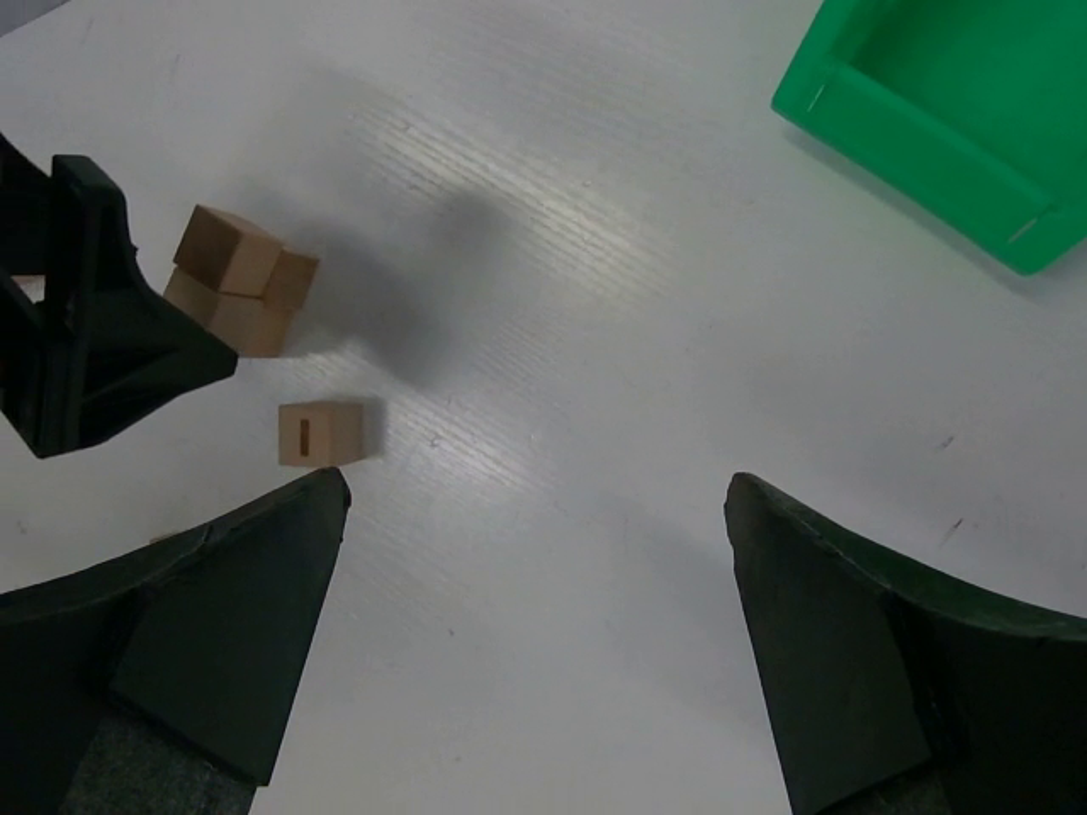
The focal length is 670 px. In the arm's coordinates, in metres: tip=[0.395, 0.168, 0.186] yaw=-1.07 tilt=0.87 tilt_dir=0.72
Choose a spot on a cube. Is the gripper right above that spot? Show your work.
Cube: pixel (255, 330)
Spot straight below the gripper: (640, 431)
Offset right in the picture ≈ -0.187 m
Offset up in the picture ≈ 0.049 m
Picture right, in the arm's axes = (cos(yaw), sin(yaw)) = (cos(-1.07), sin(-1.07)) = (0.480, -0.877)
Picture up, in the arm's axes = (-sin(yaw), cos(yaw)) = (0.877, 0.480)
Move = offset right × picture right + offset up × picture up = -0.187 × (0.480, -0.877) + 0.049 × (0.877, 0.480) = (-0.047, 0.188) m
New position = tip + move = (0.395, 0.168) + (-0.047, 0.188) = (0.348, 0.356) m
Length of the move = √((-0.047)² + 0.188²) = 0.194 m
Lined up (within 0.02 m)? 0.194 ≥ 0.02, so no
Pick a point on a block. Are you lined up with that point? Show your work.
Block: pixel (318, 432)
Spot straight below the gripper: (640, 431)
Offset right in the picture ≈ -0.153 m
Offset up in the picture ≈ -0.002 m
Picture right, in the arm's axes = (cos(yaw), sin(yaw)) = (cos(-1.07), sin(-1.07)) = (0.480, -0.877)
Picture up, in the arm's axes = (-sin(yaw), cos(yaw)) = (0.877, 0.480)
Move = offset right × picture right + offset up × picture up = -0.153 × (0.480, -0.877) + (-0.002) × (0.877, 0.480) = (-0.075, 0.133) m
New position = tip + move = (0.395, 0.168) + (-0.075, 0.133) = (0.320, 0.301) m
Length of the move = √((-0.075)² + 0.133²) = 0.153 m
Lined up (within 0.02 m)? 0.153 ≥ 0.02, so no
